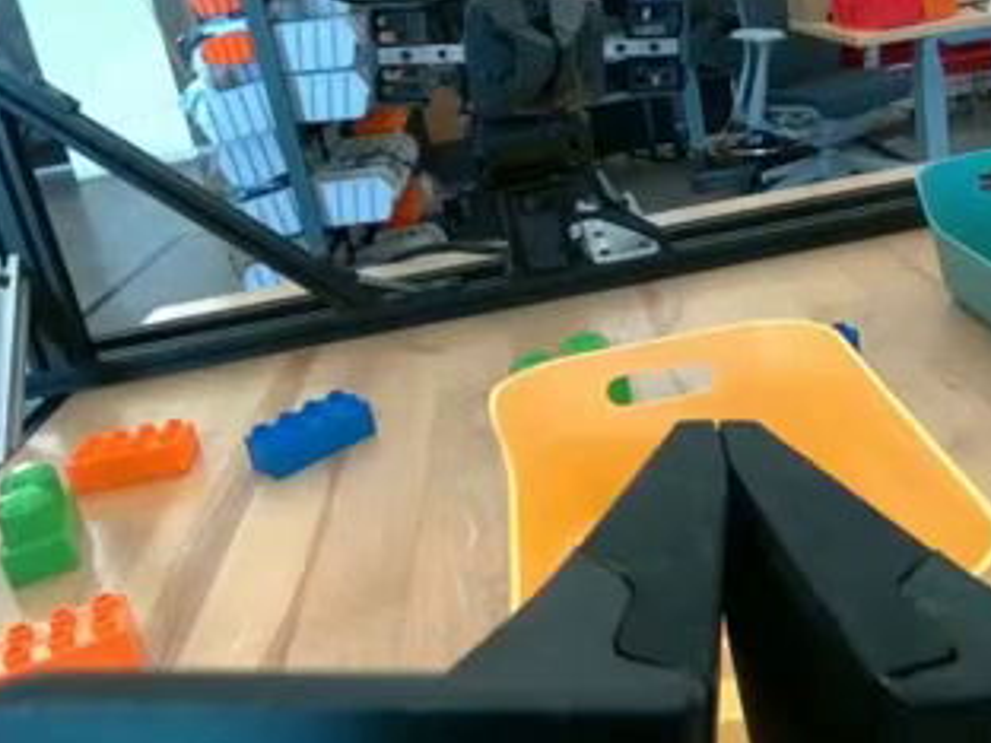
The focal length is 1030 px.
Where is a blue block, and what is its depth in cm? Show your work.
Pixel: (331, 423)
Opposite edges: (253, 460), (368, 406)
Size in the image = √((368 − 253)² + (460 − 406)²) = 127 px
True size ≈ 6.6 cm
Distance from the camera = focal length × true size / size in the image = 1030 × 6.6 / 127 = 53.5 cm
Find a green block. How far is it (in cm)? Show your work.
Pixel: (33, 506)
Opposite edges: (33, 464), (42, 578)
Size in the image = √((42 − 33)² + (578 − 464)²) = 114 px
True size ≈ 5.5 cm
Distance from the camera = focal length × true size / size in the image = 1030 × 5.5 / 114 = 49.7 cm
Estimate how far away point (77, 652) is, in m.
0.39
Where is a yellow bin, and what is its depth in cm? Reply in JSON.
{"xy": [795, 385], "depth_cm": 41.1}
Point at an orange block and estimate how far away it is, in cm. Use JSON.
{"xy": [84, 639], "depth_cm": 38.8}
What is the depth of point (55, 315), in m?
0.71
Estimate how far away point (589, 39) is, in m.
0.58
